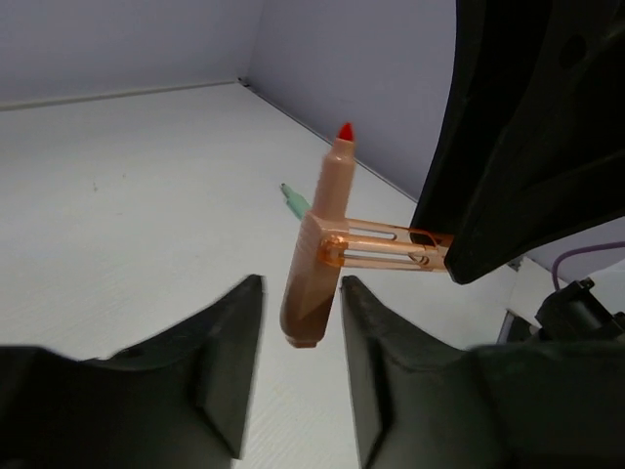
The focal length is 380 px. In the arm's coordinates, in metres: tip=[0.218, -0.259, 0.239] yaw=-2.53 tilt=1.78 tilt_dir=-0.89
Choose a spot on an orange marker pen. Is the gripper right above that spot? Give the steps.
Orange marker pen: at (312, 254)
Where the gripper would land: (300, 281)
Error right in the image ≈ -0.003 m
Error up in the image ≈ -0.013 m, after correcting for the viewing angle (in raw pixels, the point is above the landing spot)
Image right, in the arm's axes = (cos(yaw), sin(yaw)) = (cos(-2.53), sin(-2.53)) = (-0.819, -0.574)
Image up, in the arm's axes = (-sin(yaw), cos(yaw)) = (0.574, -0.819)
Move = error right × image right + error up × image up = -0.003 × (-0.819, -0.574) + (-0.013) × (0.574, -0.819) = (-0.005, 0.012) m
New position = tip + move = (0.218, -0.259) + (-0.005, 0.012) = (0.213, -0.247) m
Length of the move = √((-0.005)² + 0.012²) = 0.013 m
Lined up (within 0.02 m)? 0.013 < 0.02, so yes
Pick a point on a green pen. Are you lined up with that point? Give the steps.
Green pen: at (292, 200)
Where the gripper would land: (300, 281)
Error right in the image ≈ 0.039 m, after correcting for the viewing angle (in raw pixels, the point is left of the landing spot)
Error up in the image ≈ 0.383 m
Image right, in the arm's axes = (cos(yaw), sin(yaw)) = (cos(-2.53), sin(-2.53)) = (-0.819, -0.574)
Image up, in the arm's axes = (-sin(yaw), cos(yaw)) = (0.574, -0.819)
Move = error right × image right + error up × image up = 0.039 × (-0.819, -0.574) + 0.383 × (0.574, -0.819) = (0.188, -0.336) m
New position = tip + move = (0.218, -0.259) + (0.188, -0.336) = (0.406, -0.595) m
Length of the move = √(0.188² + (-0.336)²) = 0.385 m
Lined up (within 0.02 m)? 0.385 ≥ 0.02, so no
